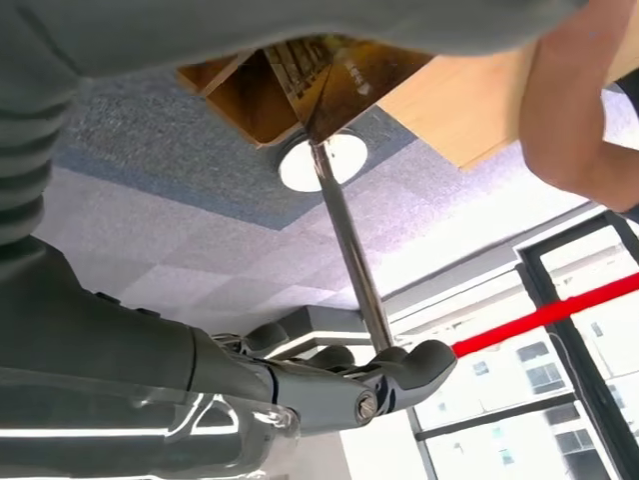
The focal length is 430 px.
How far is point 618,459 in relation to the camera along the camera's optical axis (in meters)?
2.732

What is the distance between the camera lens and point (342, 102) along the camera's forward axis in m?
0.155

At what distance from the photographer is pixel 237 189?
1694 mm

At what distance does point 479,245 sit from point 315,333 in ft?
4.209

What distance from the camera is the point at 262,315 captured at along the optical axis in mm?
3042

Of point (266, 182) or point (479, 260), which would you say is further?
point (479, 260)

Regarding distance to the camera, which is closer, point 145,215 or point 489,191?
point 145,215

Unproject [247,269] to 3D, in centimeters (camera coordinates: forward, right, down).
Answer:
(235.3, -39.8, 16.2)

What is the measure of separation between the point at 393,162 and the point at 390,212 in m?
0.428

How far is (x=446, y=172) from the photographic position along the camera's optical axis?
6.564 ft

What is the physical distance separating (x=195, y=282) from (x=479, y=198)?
1.590 m

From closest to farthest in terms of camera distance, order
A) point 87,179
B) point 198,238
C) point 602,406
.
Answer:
point 87,179 → point 198,238 → point 602,406

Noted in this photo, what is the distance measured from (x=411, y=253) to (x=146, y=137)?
6.116 feet

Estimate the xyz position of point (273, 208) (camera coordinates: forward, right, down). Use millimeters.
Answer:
(1883, -204, -137)

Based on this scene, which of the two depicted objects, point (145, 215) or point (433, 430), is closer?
point (145, 215)

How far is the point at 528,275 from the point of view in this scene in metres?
3.032

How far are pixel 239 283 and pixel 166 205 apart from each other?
0.911 m

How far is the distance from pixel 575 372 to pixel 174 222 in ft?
9.307

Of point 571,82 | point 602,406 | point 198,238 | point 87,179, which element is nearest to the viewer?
point 571,82

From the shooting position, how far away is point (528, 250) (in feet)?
9.963

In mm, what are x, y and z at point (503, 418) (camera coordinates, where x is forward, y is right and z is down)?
(3254, 1394, 1351)

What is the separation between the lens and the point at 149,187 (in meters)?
1.539

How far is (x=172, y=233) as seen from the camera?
6.055ft
